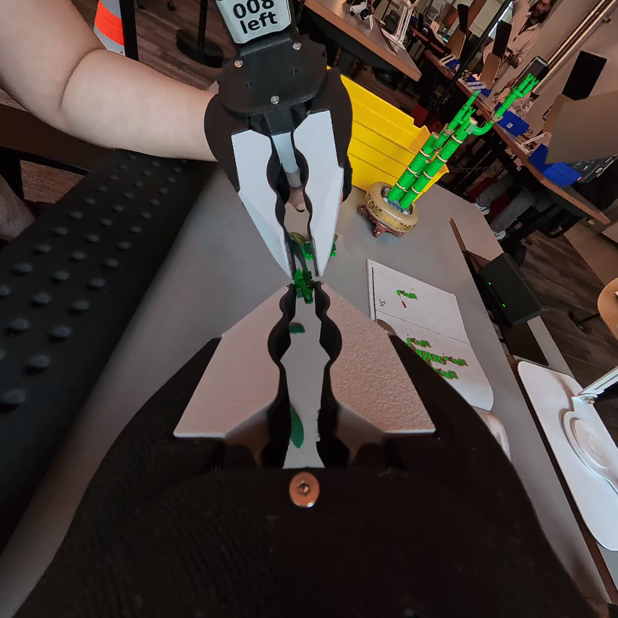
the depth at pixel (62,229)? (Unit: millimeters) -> It's roughly 214 mm from the lens.
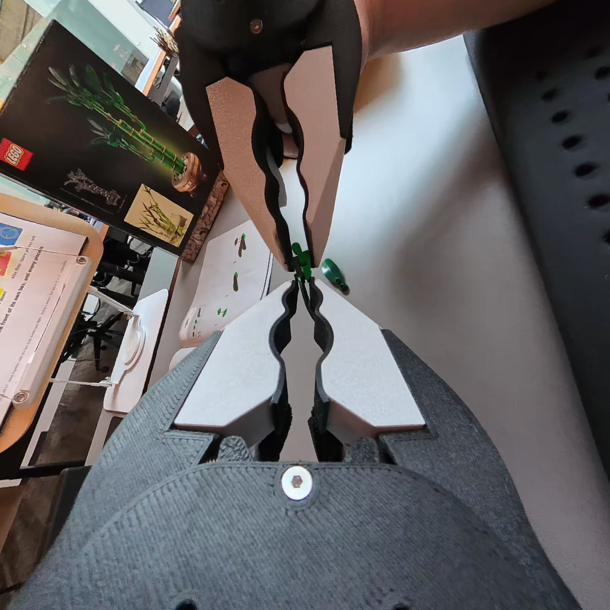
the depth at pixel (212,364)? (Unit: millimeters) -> It's roughly 82 mm from the lens.
